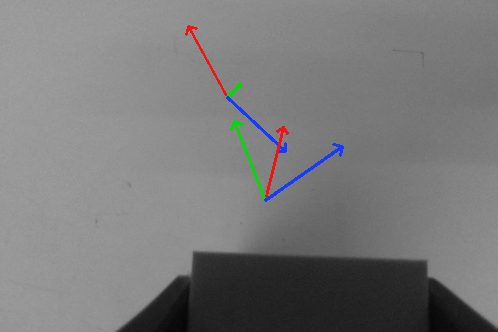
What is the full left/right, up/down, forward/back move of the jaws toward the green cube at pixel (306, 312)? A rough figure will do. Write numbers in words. right zero centimetres, up one centimetre, back one centimetre
